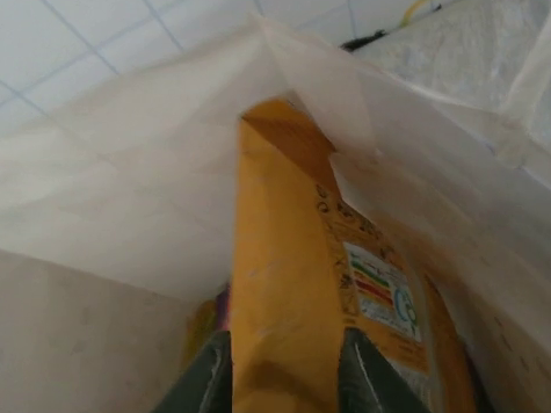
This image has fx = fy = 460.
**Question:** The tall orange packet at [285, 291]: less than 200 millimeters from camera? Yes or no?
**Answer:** yes

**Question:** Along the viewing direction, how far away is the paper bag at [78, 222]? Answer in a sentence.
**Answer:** From the lens, the paper bag at [78, 222] is about 144 millimeters away.

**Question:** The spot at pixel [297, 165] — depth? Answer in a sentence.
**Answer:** The estimated depth of the spot at pixel [297, 165] from the camera is 131 millimeters.

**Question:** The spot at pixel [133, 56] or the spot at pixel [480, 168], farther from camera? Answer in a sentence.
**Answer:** Comparing the spot at pixel [480, 168] and the spot at pixel [133, 56], the more distant object is the spot at pixel [133, 56].

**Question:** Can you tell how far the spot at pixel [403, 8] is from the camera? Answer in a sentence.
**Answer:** The z-distance from the camera to the spot at pixel [403, 8] is 408 millimeters.

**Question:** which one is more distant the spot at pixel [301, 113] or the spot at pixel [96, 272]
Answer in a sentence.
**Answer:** Between the spot at pixel [301, 113] and the spot at pixel [96, 272], the object deeper in the scene is the spot at pixel [96, 272].

